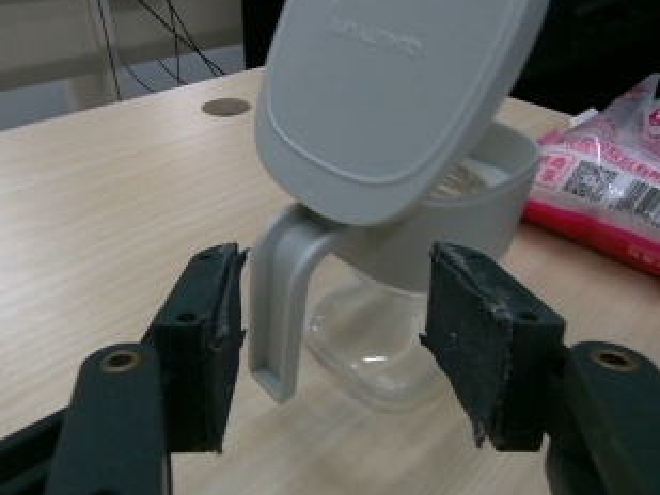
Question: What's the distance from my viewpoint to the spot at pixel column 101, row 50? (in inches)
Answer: 54.8

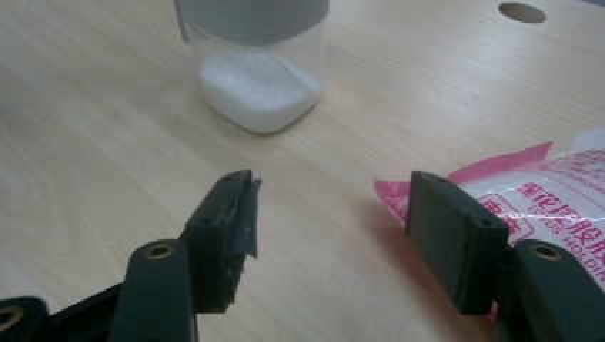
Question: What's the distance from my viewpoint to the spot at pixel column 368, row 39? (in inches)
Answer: 11.4

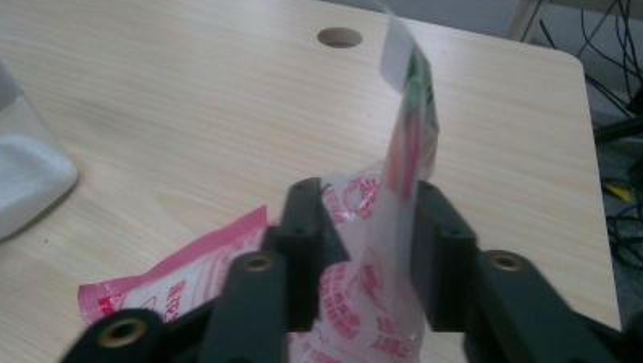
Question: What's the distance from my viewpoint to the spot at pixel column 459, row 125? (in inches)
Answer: 11.1

